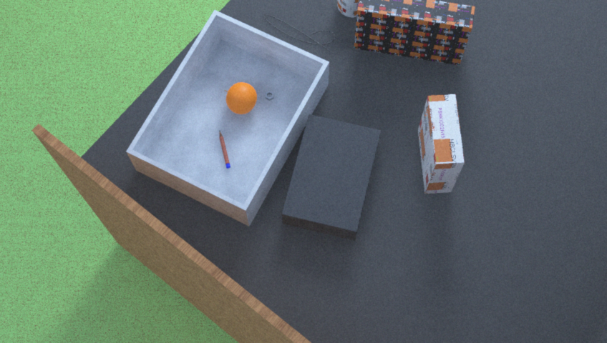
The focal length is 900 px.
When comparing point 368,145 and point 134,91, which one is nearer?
point 368,145

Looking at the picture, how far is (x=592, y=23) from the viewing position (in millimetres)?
2212

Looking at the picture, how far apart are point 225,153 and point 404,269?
49.0cm

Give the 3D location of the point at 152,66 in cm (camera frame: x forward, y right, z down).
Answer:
(288.5, -48.5, -34.0)

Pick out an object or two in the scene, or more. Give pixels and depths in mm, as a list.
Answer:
- pen (224, 151): 2090 mm

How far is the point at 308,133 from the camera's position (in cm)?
203.8

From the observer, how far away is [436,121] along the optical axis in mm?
1914

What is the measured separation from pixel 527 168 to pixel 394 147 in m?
0.312

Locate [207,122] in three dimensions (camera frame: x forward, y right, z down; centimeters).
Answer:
(212.6, -22.7, -11.6)

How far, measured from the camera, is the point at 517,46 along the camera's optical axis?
2192 millimetres

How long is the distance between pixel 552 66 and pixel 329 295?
78.3 cm

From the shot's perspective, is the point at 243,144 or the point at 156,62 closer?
the point at 243,144

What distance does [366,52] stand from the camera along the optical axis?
2.189 meters

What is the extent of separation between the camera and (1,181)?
108.44 inches

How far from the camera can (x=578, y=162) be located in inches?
82.13

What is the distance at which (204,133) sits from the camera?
211.6 cm

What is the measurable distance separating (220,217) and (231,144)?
0.180 metres

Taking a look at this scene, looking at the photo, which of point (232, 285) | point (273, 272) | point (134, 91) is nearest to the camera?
point (232, 285)
